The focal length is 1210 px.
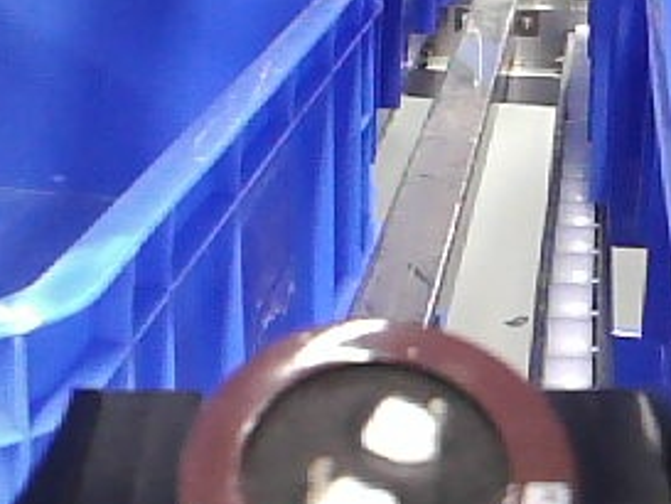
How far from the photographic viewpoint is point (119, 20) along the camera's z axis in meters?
0.639

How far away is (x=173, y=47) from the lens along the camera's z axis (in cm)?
64.0

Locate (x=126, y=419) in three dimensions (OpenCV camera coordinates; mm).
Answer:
(-18, 14, 105)

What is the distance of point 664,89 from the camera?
1.210 feet

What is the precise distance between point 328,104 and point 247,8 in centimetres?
14.0

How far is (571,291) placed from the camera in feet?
2.034

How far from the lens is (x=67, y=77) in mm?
659

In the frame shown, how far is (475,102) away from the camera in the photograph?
31.68 inches

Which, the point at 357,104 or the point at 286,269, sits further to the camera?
the point at 357,104

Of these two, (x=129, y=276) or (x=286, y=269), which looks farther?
(x=286, y=269)

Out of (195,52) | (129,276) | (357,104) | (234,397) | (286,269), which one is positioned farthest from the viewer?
(195,52)

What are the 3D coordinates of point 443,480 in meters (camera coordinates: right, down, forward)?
(0.008, 0.016, 0.089)

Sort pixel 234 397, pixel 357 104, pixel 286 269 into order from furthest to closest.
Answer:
pixel 357 104 > pixel 286 269 > pixel 234 397

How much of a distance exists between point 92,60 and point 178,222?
35.4 centimetres

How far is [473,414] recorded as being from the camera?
0.309 ft

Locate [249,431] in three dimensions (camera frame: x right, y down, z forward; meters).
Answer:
(-0.006, 0.013, 0.092)

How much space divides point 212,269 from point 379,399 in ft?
0.883

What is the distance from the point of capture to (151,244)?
0.988ft

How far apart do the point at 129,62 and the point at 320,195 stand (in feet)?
0.612

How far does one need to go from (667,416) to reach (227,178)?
0.886ft

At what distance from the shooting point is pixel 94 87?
65.9 cm

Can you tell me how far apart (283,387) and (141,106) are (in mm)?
580

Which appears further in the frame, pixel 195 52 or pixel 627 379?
pixel 195 52
